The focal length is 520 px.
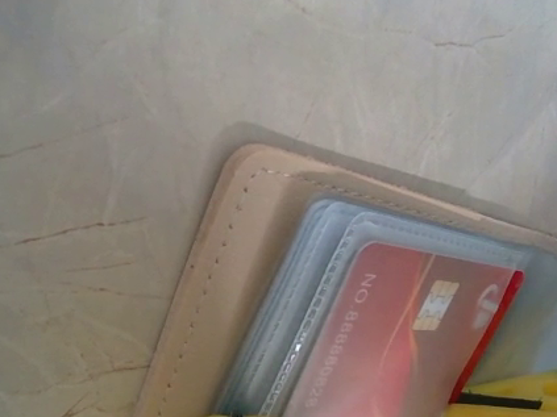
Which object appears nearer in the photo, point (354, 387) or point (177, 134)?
point (177, 134)

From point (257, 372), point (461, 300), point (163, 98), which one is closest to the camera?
point (163, 98)

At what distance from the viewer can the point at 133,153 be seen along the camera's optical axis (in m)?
0.07

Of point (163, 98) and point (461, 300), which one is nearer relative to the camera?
point (163, 98)

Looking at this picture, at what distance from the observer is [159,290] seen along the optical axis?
3.06 inches

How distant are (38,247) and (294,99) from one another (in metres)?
0.04

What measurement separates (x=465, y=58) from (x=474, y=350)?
6.2cm

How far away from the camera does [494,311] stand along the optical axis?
0.12 meters

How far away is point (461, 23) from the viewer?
0.299 ft

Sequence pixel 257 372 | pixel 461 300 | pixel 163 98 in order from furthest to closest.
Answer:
pixel 461 300 → pixel 257 372 → pixel 163 98

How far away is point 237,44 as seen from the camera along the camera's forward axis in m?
0.07

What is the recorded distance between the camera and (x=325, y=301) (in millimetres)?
90

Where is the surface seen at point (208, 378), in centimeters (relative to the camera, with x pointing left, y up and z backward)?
(1.2, -2.9, -8.6)

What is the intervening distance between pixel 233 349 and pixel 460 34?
6.6 centimetres

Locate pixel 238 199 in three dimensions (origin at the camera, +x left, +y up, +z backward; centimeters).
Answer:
(0.6, 0.1, -7.8)

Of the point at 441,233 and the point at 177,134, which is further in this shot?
the point at 441,233

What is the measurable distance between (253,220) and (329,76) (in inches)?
0.97

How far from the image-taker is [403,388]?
0.11 meters

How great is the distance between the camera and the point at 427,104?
9.4 centimetres

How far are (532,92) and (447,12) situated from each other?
3.2cm

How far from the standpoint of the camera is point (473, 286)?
0.11 metres

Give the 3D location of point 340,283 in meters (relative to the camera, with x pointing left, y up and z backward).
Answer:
(-0.011, -0.013, -0.091)

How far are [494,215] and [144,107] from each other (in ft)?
0.28
